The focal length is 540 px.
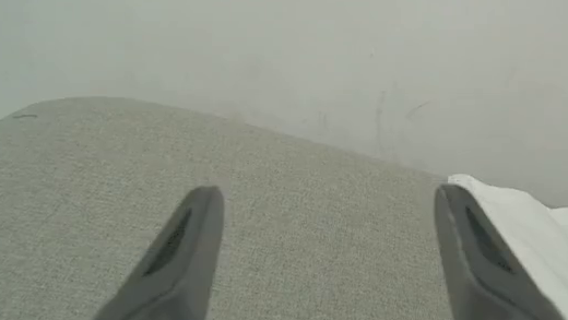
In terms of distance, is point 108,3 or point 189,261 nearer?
point 189,261

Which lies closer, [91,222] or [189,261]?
[189,261]

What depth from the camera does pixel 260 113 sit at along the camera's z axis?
591 millimetres

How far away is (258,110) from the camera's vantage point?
0.590 meters

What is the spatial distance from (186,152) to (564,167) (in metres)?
0.398

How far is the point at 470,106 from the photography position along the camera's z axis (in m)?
0.533

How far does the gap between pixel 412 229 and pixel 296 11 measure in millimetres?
265

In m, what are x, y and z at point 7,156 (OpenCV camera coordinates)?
(-0.184, -0.003, 0.380)

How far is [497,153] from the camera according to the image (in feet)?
1.823

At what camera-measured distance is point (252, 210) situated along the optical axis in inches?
13.78

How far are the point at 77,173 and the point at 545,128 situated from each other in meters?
0.436

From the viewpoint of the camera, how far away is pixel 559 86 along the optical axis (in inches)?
19.72

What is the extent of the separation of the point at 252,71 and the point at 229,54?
0.029 metres

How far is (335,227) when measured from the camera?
1.124 ft

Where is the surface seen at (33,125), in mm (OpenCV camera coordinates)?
(-186, -27, 422)

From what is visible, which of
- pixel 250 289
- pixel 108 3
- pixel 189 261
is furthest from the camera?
pixel 108 3

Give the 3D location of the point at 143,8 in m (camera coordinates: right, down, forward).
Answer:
(-0.141, -0.154, 0.551)

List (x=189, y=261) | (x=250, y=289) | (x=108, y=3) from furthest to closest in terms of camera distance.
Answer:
(x=108, y=3) → (x=250, y=289) → (x=189, y=261)

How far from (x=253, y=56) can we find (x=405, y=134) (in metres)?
0.181

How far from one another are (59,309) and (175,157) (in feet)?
0.483

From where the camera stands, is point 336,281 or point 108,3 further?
point 108,3

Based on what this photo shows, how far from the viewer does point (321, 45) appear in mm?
533

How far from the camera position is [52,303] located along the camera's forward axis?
274 millimetres
